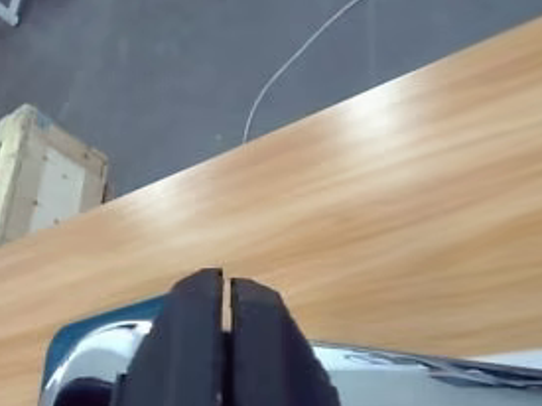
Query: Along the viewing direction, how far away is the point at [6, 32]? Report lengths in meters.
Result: 3.38 meters.
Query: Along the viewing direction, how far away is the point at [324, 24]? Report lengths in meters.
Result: 1.83 meters.
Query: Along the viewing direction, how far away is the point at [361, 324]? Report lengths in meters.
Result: 0.45 meters.
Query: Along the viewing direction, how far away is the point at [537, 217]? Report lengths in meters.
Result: 0.42 meters.
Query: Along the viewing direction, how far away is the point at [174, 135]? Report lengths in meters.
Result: 2.02 meters.
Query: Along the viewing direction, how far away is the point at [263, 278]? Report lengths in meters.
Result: 0.52 meters.
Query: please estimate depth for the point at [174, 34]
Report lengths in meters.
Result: 2.31 meters.
